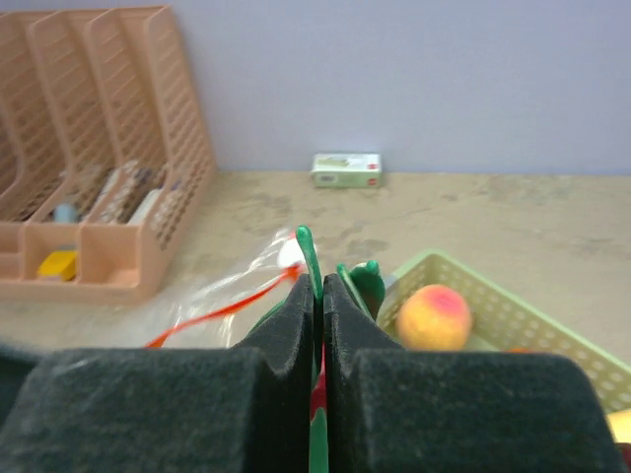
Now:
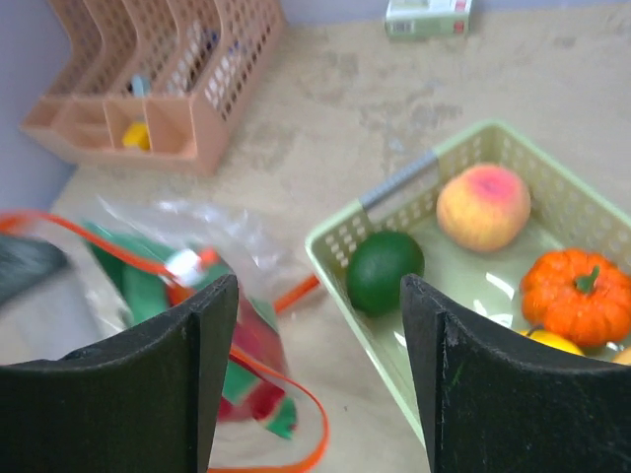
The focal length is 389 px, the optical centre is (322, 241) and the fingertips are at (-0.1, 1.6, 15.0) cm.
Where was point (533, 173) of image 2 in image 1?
[469, 291]
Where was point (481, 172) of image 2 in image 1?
[433, 291]
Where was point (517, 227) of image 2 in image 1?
[467, 334]
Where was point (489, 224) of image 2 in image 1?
[450, 332]
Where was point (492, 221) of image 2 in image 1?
[451, 330]
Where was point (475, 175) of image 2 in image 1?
[429, 294]
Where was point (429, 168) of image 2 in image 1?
[391, 289]
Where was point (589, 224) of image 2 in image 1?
[520, 327]
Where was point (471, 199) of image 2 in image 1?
[432, 313]
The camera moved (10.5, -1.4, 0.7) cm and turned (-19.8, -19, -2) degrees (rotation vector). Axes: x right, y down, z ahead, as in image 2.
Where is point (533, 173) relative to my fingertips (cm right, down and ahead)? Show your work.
Match in image 1: (469, 291)
Lens distortion: small
Corrected for the turn = (469, 291) rotated by (19.8, 19, 2) degrees = (650, 159)
Disparity in x = 650 - 533 = 117 px
Pixels from centre = 650 - 322 = 328 px
Depth = (focal length * move right - pixels from centre * move ahead) / disparity = (389 * 10.5 - 328 * 0.7) / 117 = (4084.5 - 229.6) / 117 = 3854.9 / 117 = 32.9 cm
Right of the camera ~ 18.1 cm
Down from the camera ~ -5.8 cm
From the fingertips = (right, down, depth) - fingertips = (18.1, -5.8, 32.9) - (-0.1, 1.6, 15.0) = (18.2, -7.4, 17.9) cm
Between the fingers? no
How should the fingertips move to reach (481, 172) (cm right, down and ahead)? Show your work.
Match in image 1: (433, 291)
Lens distortion: small
Corrected for the turn = (433, 291) rotated by (19.8, 19, 2) degrees = (598, 158)
Disparity in x = 598 - 481 = 117 px
Pixels from centre = 598 - 322 = 276 px
Depth = (focal length * move right - pixels from centre * move ahead) / disparity = (389 * 10.5 - 276 * 0.7) / 117 = (4084.5 - 193.2) / 117 = 3891.3 / 117 = 33.3 cm
Right of the camera = (x - centre x) * depth / focal length = (481 - 322) * 33.3 / 389 = 13.6 cm
Down from the camera = (y - centre y) * depth / focal length = (172 - 241) * 33.3 / 389 = -5.9 cm
From the fingertips = (right, down, depth) - fingertips = (13.6, -5.9, 33.3) - (-0.1, 1.6, 15.0) = (13.7, -7.5, 18.3) cm
Between the fingers? no
